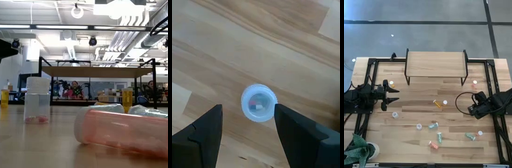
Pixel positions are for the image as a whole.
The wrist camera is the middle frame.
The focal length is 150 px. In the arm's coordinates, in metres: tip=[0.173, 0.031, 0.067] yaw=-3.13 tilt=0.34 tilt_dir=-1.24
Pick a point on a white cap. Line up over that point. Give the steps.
White cap: pixel (258, 102)
Going straight down, the gripper lands at: (252, 97)
Offset right in the image ≈ 0.008 m
Offset up in the image ≈ -0.006 m
Image right, in the arm's axes = (cos(yaw), sin(yaw)) = (cos(-3.13), sin(-3.13)) = (-1.000, -0.012)
Image up, in the arm's axes = (-sin(yaw), cos(yaw)) = (0.012, -1.000)
Move = offset right × image right + offset up × image up = 0.008 × (-1.000, -0.012) + (-0.006) × (0.012, -1.000) = (-0.008, 0.006) m
Target = tip + move = (0.173, 0.031) + (-0.008, 0.006) = (0.165, 0.037) m
Length of the move = √((-0.008)² + 0.006²) = 0.010 m
Lined up already (within 0.02 m)? 0.010 < 0.02, so yes
